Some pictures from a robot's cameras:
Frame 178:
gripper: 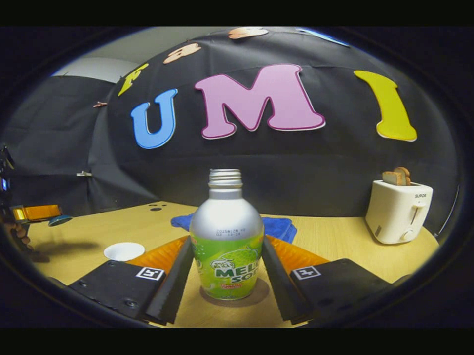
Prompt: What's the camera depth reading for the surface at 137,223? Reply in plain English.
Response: 49.2cm, roughly.

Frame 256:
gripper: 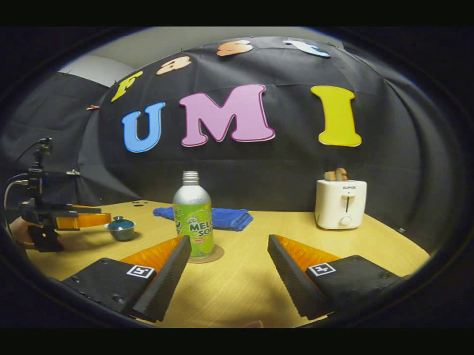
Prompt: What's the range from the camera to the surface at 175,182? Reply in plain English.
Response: Approximately 69.7cm.

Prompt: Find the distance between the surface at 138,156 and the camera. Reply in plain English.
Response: 74.4cm from the camera.

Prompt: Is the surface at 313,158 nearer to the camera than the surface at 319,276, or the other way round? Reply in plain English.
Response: The surface at 319,276 sits closer.

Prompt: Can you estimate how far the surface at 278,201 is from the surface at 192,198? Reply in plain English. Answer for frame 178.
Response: They're about 36.6cm apart.

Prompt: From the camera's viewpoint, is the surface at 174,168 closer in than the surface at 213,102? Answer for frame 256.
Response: Nope.

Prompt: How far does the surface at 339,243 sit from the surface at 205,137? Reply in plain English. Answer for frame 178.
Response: The distance is about 56.3cm.

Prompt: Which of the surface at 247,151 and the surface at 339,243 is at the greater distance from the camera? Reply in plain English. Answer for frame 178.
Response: It's the surface at 247,151.

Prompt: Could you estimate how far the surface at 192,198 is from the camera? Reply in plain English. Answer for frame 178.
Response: The depth is 65.5cm.

